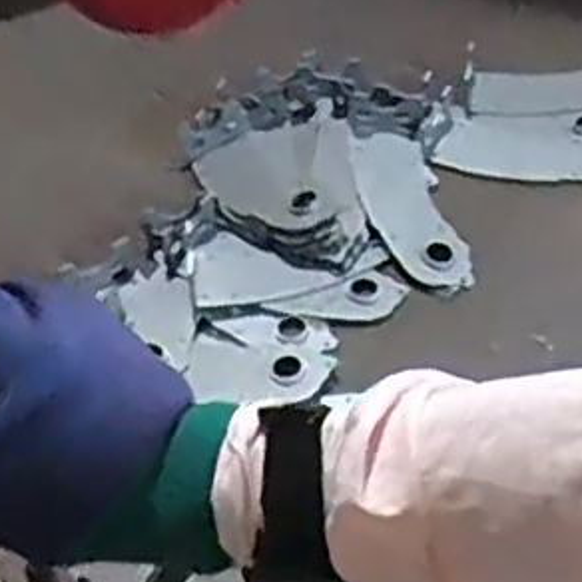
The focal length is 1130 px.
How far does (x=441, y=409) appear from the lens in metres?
0.377

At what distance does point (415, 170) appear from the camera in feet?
3.069

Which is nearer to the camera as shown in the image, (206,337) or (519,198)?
(206,337)

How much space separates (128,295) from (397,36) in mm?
408

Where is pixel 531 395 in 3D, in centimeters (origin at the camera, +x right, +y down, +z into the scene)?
(7.7, 3.4, 36.2)

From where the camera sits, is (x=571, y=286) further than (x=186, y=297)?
Yes

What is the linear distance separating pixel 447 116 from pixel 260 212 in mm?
198

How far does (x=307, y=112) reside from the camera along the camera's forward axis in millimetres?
976

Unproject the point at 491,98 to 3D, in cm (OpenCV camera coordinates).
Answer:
(17.7, -17.0, 100.1)

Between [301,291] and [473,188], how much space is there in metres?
0.186

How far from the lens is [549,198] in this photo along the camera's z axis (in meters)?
0.940

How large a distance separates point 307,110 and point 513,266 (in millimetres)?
220

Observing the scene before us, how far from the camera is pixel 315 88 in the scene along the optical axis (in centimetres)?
97.7

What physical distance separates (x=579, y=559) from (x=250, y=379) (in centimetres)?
48.6

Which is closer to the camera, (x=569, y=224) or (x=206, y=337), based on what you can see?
(x=206, y=337)

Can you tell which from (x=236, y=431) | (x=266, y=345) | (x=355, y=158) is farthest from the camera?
(x=355, y=158)

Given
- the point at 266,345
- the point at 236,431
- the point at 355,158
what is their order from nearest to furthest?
the point at 236,431 → the point at 266,345 → the point at 355,158

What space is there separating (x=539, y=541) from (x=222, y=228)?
588mm

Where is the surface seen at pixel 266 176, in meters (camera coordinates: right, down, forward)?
(-0.020, -0.094, 0.931)

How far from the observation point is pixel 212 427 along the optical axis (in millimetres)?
403

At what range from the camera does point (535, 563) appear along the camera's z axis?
35.1 centimetres

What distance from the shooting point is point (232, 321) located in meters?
0.846

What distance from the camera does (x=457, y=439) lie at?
14.30 inches
